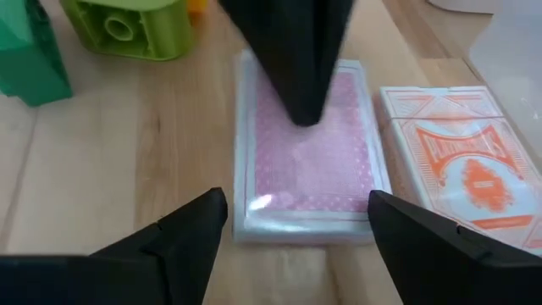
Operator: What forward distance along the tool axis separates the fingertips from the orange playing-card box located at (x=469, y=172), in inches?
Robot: Around 0.6 in.
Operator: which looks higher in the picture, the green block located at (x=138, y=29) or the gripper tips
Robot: The green block located at (x=138, y=29).
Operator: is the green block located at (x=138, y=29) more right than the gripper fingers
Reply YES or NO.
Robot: NO.
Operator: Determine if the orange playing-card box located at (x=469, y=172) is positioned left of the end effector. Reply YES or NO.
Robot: NO.
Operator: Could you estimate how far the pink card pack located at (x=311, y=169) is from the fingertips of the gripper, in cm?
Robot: Around 1.3 cm.
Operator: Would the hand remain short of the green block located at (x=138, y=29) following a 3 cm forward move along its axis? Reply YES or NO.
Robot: YES.
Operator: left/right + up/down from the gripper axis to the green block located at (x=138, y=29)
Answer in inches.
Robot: Left by 3.1 in, up by 2.6 in.
